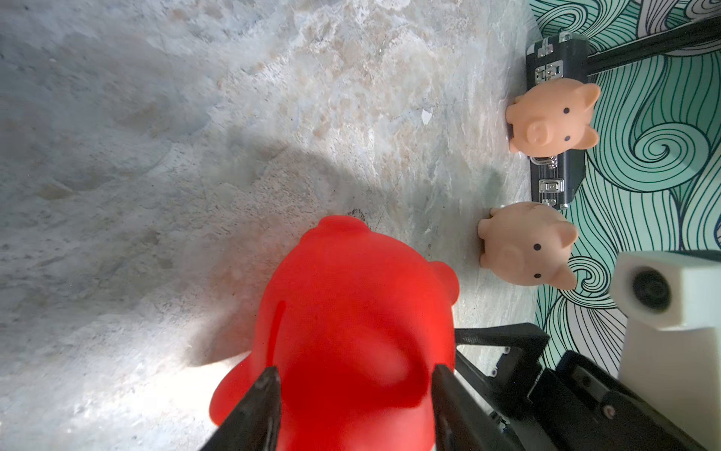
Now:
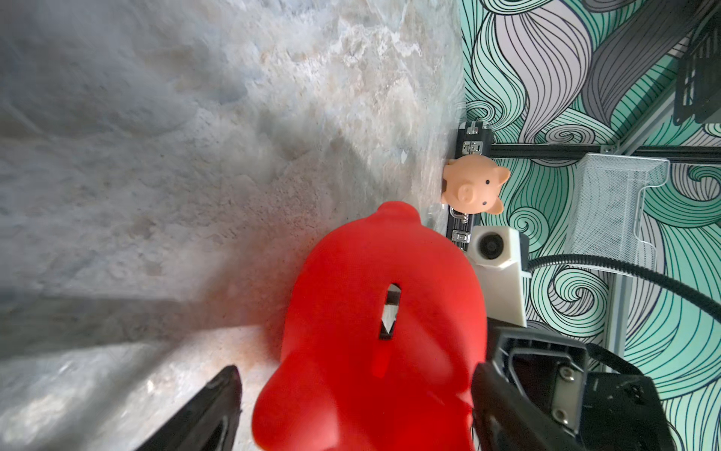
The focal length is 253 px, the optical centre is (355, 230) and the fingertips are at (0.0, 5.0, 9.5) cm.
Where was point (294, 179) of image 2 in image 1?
[277, 175]
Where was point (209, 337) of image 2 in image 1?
[224, 310]
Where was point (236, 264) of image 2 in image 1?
[234, 253]
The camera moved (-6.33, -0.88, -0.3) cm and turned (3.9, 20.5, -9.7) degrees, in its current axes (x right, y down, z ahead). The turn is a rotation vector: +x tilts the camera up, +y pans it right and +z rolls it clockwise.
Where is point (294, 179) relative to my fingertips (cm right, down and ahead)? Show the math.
Same point in image 1: (277, 175)
Lens distortion: small
Without the rotation = (277, 175) rotated by (-3.9, -20.5, 9.7) degrees = (175, 161)
Disparity in x = 175 − 294 = -119 px
Pixels from centre = 175 − 355 = -180 px
Depth = (focal length × move right − pixels from centre × move ahead) / disparity = (253 × (-6.33) − (-180) × (-0.3)) / (-119) = (-1601.49 − 54) / (-119) = -1655.49 / (-119) = 13.9 cm
Right of the camera ≈ -3.4 cm
Down from the camera ≈ -2.6 cm
Offset = (right, down, depth) − fingertips = (-3.4, -2.6, 13.9) − (0.0, 5.0, 9.5) = (-3.4, -7.6, 4.4) cm
Between the fingers? no
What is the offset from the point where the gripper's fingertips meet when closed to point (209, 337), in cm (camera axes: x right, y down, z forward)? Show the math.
Same point in image 1: (224, 310)
Lens distortion: small
Without the rotation = (224, 310) rotated by (-3.9, -20.5, 9.7) degrees = (49, 319)
Disparity in x = 49 − 209 = -160 px
Pixels from centre = 49 − 355 = -306 px
Depth = (focal length × move right − pixels from centre × move ahead) / disparity = (253 × (-6.33) − (-306) × (-0.3)) / (-160) = (-1601.49 − 91.8) / (-160) = -1693.29 / (-160) = 10.6 cm
Right of the camera ≈ -6.1 cm
Down from the camera ≈ 4.2 cm
Offset = (right, down, depth) − fingertips = (-6.1, 4.2, 10.6) − (0.0, 5.0, 9.5) = (-6.1, -0.8, 1.1) cm
Between the fingers? no
